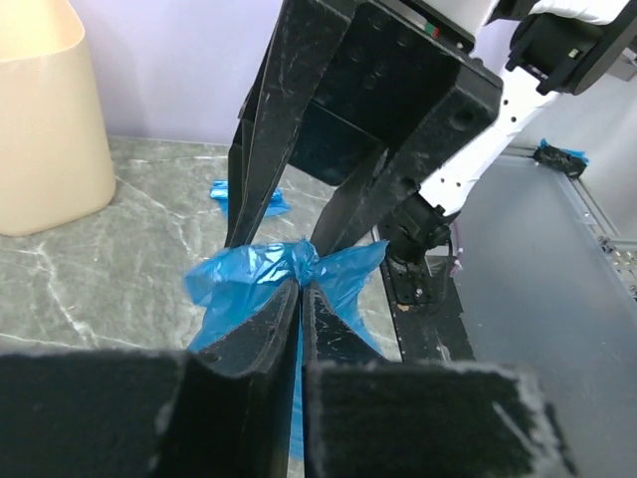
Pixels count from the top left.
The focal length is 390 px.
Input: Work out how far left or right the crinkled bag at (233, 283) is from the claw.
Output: About 0.030 metres to the left, I think.
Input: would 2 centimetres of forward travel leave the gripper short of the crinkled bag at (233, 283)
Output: No
